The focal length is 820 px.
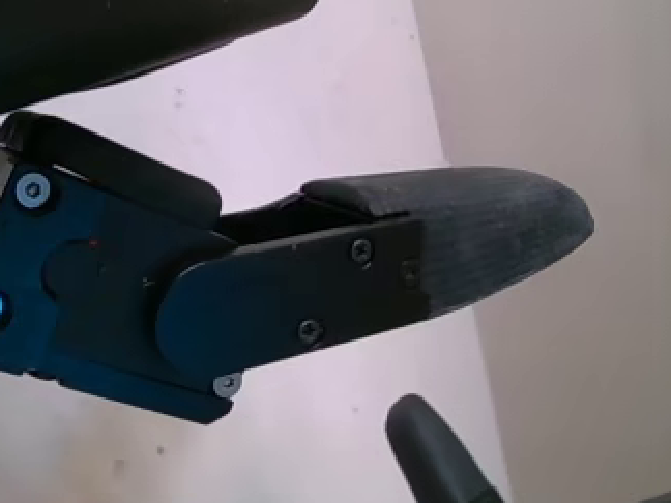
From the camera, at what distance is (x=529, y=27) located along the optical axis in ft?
1.837

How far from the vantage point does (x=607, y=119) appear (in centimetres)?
57.4

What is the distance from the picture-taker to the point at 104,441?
25.5 centimetres

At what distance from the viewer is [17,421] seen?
0.219m

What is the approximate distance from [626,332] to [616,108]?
0.179 m

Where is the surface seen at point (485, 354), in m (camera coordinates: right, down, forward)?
(0.122, 0.084, 0.696)

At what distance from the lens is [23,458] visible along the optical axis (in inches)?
8.69

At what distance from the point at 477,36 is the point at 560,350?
262 mm

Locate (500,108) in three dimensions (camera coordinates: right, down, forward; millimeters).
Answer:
(117, -103, 592)

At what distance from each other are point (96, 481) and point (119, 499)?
14mm

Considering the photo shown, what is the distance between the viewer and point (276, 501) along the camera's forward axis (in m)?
0.358

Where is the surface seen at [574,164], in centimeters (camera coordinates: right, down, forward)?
(17.0, -6.3, 59.7)

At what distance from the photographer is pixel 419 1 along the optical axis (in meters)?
0.571

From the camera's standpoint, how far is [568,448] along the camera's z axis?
28.18 inches

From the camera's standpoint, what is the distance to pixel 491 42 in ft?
1.873

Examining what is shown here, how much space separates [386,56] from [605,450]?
0.391 meters

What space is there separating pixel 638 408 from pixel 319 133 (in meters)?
0.401
